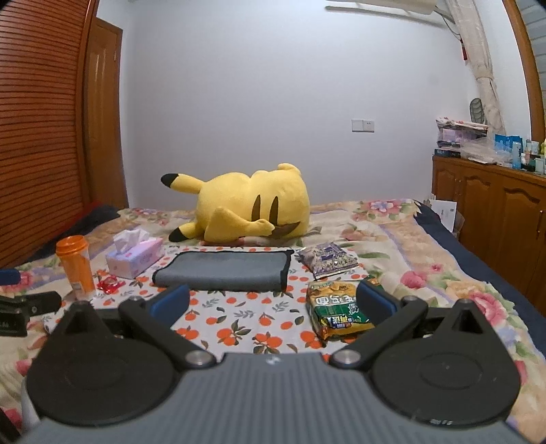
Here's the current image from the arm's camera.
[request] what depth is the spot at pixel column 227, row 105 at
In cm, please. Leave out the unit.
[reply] 174.3
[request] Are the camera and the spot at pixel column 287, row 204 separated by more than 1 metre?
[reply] no
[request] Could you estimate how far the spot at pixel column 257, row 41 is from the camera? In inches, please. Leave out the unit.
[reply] 61.8
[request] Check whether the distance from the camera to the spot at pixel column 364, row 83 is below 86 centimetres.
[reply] no
